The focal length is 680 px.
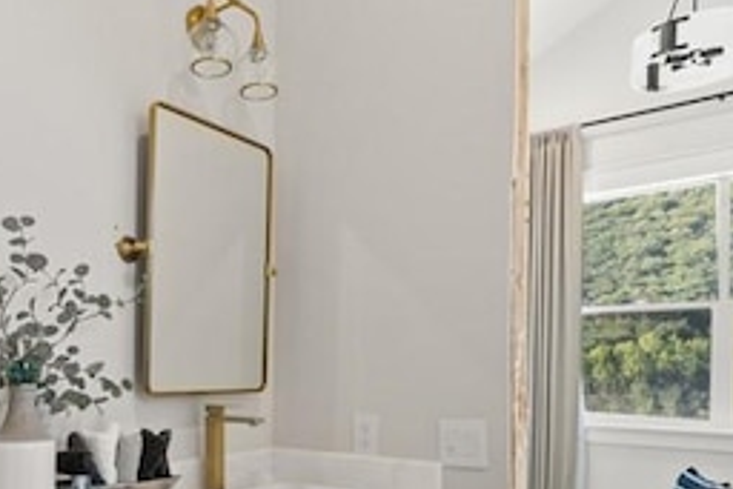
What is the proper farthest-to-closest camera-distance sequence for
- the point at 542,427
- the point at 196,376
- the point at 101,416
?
1. the point at 542,427
2. the point at 196,376
3. the point at 101,416

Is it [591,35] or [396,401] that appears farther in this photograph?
[591,35]

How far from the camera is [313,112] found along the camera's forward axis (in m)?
2.16

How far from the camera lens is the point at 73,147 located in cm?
153

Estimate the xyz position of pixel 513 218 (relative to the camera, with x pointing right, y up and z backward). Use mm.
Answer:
(334, 41, -1803)

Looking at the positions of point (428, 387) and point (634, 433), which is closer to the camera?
point (428, 387)

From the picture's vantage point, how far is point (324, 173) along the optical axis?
6.90 ft

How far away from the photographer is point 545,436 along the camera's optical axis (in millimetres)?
3918

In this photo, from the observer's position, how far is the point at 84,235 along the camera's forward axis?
5.01ft

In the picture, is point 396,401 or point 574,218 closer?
point 396,401

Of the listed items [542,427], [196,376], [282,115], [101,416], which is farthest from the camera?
[542,427]

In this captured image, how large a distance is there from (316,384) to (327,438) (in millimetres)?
165

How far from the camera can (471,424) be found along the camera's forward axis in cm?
175

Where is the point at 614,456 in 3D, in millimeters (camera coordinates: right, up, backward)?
(1345, -1221, -4005)

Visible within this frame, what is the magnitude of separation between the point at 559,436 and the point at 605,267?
1.04 m

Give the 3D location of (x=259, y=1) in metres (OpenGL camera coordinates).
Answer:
(-0.36, 0.72, -2.24)

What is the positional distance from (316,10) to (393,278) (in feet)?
2.86

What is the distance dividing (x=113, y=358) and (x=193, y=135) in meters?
0.64

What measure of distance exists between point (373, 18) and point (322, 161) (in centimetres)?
40

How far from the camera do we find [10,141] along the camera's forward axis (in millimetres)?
1385

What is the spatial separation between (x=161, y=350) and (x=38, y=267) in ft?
1.47

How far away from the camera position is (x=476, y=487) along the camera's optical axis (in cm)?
172

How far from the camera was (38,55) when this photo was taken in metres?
1.49
